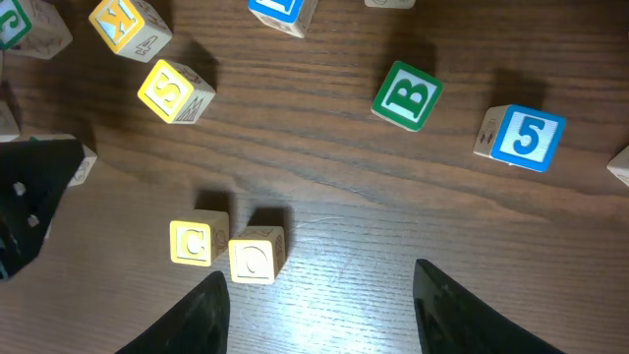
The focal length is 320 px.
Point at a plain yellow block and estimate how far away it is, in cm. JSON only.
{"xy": [258, 247], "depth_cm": 20.4}
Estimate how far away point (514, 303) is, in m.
0.211
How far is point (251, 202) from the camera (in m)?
0.234
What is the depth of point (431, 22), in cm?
19.5
